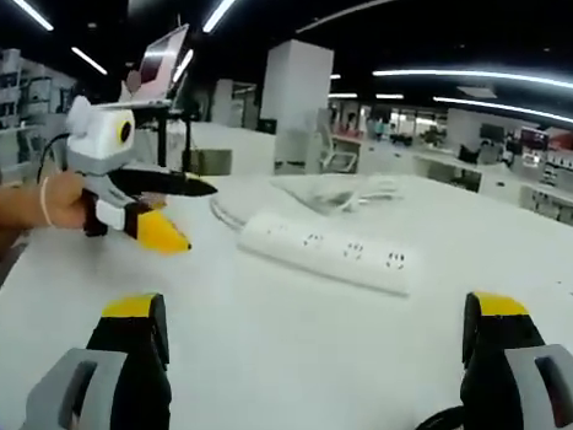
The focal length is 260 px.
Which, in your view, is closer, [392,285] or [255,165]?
[392,285]

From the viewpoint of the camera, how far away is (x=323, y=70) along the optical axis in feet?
13.618

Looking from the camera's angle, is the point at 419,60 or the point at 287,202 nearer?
the point at 287,202

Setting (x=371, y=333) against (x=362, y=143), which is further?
(x=362, y=143)

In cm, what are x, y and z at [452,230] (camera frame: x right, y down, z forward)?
(30.1, 3.6, 40.7)

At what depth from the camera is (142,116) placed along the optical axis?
675 millimetres

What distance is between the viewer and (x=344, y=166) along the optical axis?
3082 mm

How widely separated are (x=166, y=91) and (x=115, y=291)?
0.630 m

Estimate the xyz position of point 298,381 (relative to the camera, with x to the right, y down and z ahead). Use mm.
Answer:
(5, 109, 144)

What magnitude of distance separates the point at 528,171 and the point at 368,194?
14.314 feet

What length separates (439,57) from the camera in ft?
10.868

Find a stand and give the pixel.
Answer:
(162, 113)

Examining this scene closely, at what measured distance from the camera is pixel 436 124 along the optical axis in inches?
162.12

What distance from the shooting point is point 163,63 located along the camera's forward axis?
0.654m

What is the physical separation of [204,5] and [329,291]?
14.929 feet

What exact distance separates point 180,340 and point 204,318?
3.1cm

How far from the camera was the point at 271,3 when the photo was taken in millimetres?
2956

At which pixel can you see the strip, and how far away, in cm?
(331, 253), 26.3 cm

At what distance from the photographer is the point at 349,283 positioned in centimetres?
25.6
